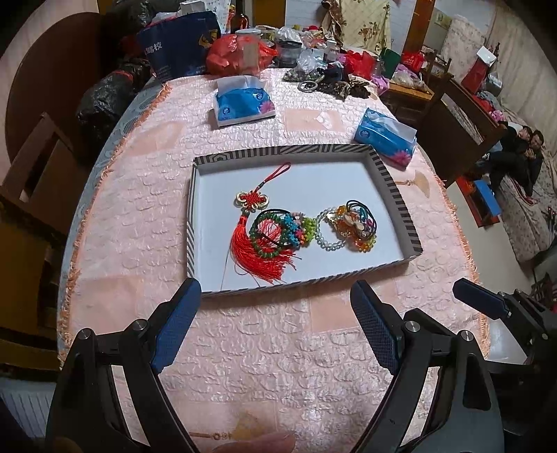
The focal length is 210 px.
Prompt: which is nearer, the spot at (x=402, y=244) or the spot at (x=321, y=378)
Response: spot at (x=321, y=378)

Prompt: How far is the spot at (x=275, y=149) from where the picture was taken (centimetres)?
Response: 35

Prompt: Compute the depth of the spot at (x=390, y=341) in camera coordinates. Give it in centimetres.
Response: 7

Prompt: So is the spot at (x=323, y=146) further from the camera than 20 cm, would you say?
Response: yes

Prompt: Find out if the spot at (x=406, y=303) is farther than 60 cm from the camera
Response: no

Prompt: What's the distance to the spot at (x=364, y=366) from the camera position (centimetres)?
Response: 22

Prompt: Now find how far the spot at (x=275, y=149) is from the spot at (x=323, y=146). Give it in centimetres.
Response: 9

